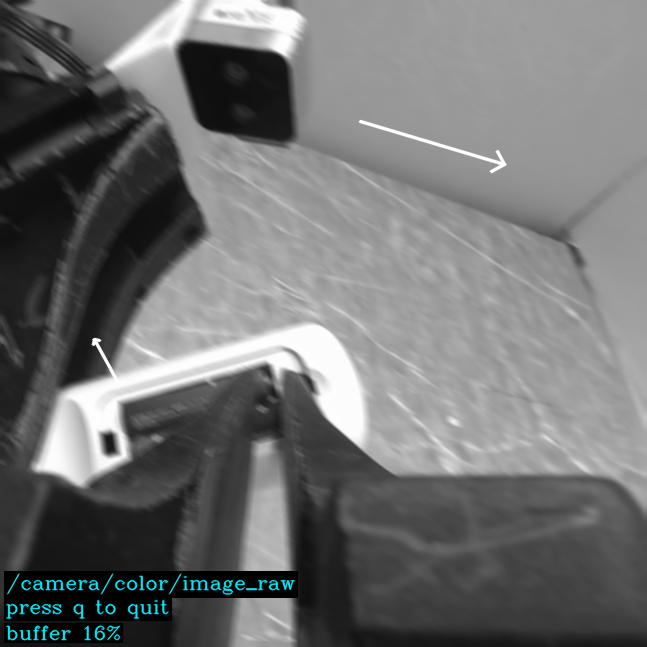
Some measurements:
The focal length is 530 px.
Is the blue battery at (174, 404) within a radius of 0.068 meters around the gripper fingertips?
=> yes
